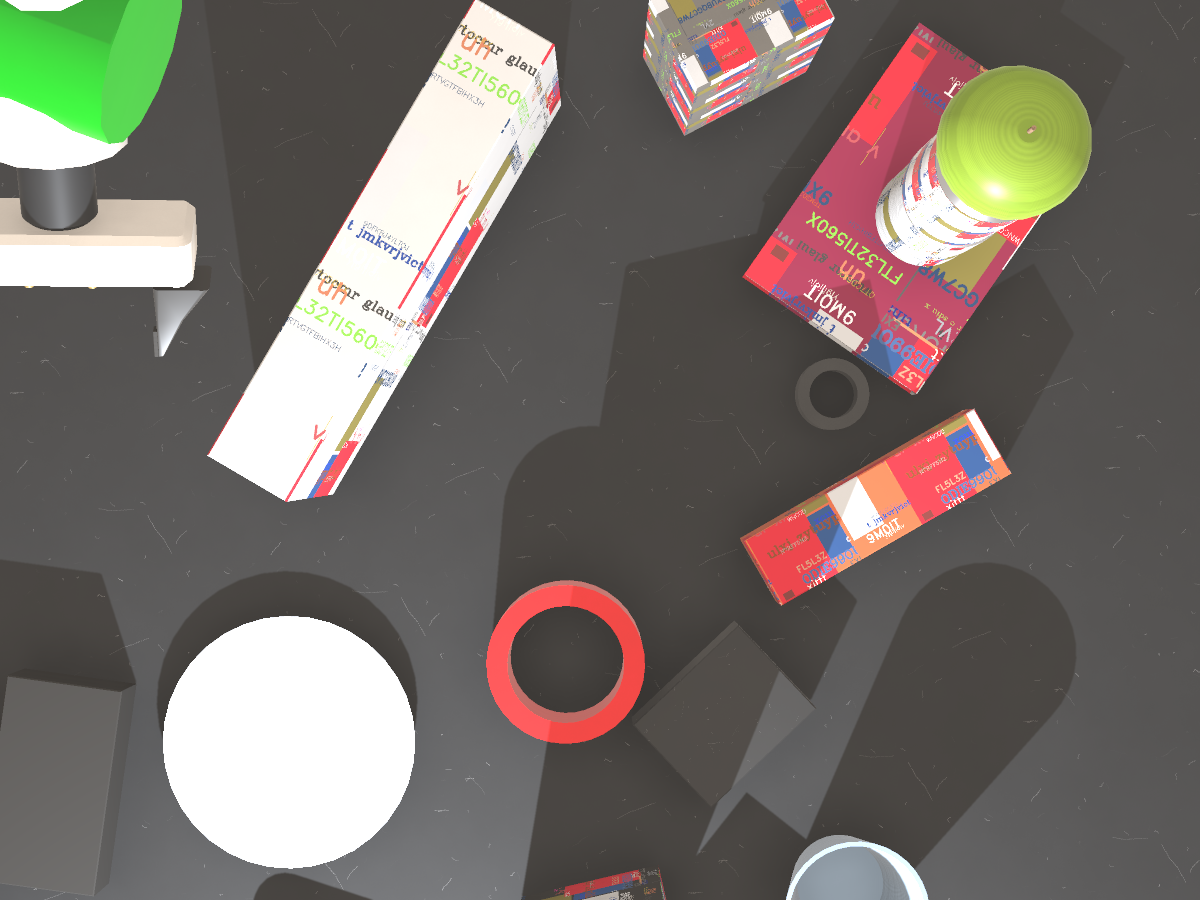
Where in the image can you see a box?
(875, 505)

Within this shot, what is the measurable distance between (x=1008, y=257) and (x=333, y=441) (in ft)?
1.524

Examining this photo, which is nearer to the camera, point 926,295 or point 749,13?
point 749,13

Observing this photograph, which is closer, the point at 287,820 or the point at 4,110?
the point at 4,110

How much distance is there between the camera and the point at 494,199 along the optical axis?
1.226 meters

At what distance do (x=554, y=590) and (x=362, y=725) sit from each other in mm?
166

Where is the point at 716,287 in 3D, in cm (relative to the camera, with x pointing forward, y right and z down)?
(128.4, 7.9, -11.0)

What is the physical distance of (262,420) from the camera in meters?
1.091

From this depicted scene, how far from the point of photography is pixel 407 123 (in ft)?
3.581

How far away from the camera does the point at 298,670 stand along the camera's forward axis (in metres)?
1.279

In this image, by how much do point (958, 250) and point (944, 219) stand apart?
0.099 m

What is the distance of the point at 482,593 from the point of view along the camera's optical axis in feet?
4.211

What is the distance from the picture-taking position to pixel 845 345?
1283mm

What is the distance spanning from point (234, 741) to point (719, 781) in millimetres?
326

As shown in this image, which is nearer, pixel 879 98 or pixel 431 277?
pixel 431 277

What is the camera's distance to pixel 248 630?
1269 millimetres

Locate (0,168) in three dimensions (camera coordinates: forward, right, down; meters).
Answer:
(1.284, -0.404, -0.190)

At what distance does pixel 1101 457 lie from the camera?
128.4 cm
